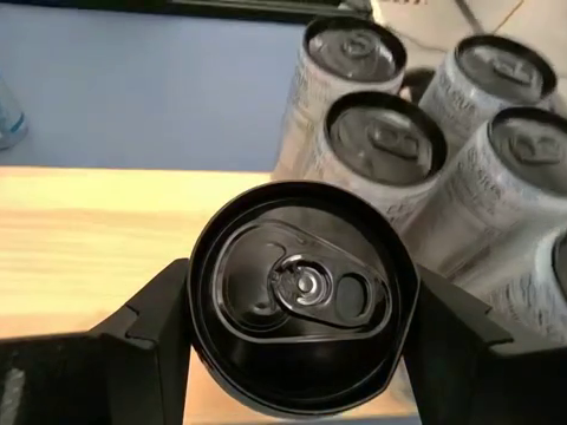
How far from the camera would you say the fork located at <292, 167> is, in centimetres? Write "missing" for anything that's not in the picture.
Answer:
missing
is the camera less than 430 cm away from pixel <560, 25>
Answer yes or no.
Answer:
Yes
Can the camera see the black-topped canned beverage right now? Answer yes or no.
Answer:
Yes
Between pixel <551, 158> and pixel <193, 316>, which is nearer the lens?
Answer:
pixel <193, 316>
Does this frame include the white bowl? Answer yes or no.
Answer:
No
